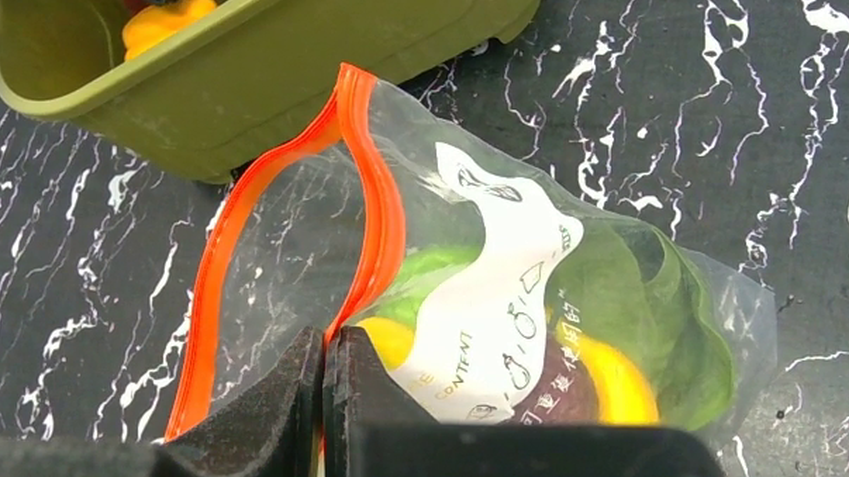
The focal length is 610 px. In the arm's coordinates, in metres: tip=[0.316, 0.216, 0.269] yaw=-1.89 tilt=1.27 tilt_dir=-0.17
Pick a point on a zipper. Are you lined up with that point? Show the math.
Zipper: pixel (379, 206)
Going straight down, the gripper lands at: (518, 432)
Offset right in the picture ~ 0.010 m, after correcting for the viewing angle (in raw pixels, the point is left of the landing spot)
Offset up in the picture ~ 0.039 m
Picture right, in the arm's axes = (cos(yaw), sin(yaw)) = (cos(-1.89), sin(-1.89)) = (-0.314, -0.949)
Picture up, in the arm's axes = (-sin(yaw), cos(yaw)) = (0.949, -0.314)
Move = offset right * picture right + offset up * picture up = 0.010 * (-0.314, -0.949) + 0.039 * (0.949, -0.314) = (0.034, -0.022) m
Target = tip + move = (0.316, 0.216) + (0.034, -0.022) = (0.350, 0.194) m
Length of the move = sqrt(0.034**2 + (-0.022)**2) = 0.040 m
Lined up (within 0.02 m)? 0.040 >= 0.02, so no
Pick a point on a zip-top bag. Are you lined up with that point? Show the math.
Zip-top bag: pixel (531, 297)
Going straight down, the gripper lands at: (518, 432)
Offset right in the picture ~ 0.044 m
Offset up in the picture ~ 0.018 m
Picture right, in the arm's axes = (cos(yaw), sin(yaw)) = (cos(-1.89), sin(-1.89)) = (-0.314, -0.949)
Picture up, in the arm's axes = (-sin(yaw), cos(yaw)) = (0.949, -0.314)
Move = offset right * picture right + offset up * picture up = 0.044 * (-0.314, -0.949) + 0.018 * (0.949, -0.314) = (0.003, -0.047) m
Target = tip + move = (0.316, 0.216) + (0.003, -0.047) = (0.319, 0.169) m
Length of the move = sqrt(0.003**2 + (-0.047)**2) = 0.047 m
Lined up (within 0.02 m)? 0.047 >= 0.02, so no
